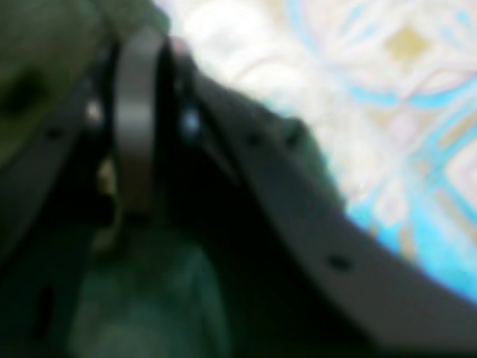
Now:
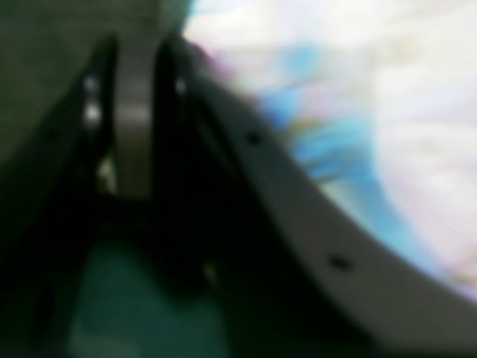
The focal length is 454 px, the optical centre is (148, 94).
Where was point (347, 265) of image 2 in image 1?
on the gripper
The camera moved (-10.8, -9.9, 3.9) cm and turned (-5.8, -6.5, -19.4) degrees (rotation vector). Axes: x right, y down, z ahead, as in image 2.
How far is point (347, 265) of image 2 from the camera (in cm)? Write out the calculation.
Match in image 1: it moves with the camera, so can't triangulate
Estimated depth ≈ 5.6 cm
